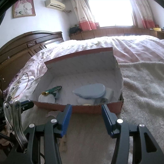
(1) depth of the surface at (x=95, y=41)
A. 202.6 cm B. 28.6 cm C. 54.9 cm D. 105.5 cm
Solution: C
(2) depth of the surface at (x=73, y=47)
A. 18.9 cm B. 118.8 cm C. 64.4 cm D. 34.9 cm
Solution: C
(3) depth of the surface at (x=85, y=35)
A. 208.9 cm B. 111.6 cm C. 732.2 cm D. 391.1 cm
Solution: A
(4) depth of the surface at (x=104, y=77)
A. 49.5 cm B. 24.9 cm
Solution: B
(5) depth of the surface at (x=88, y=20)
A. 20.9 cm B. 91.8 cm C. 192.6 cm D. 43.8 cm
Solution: C
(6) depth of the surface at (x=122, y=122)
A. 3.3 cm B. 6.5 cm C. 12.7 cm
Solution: B
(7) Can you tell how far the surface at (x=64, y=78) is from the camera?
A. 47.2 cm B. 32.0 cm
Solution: B
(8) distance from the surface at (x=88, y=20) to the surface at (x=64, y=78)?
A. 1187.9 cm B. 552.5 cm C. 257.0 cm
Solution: C
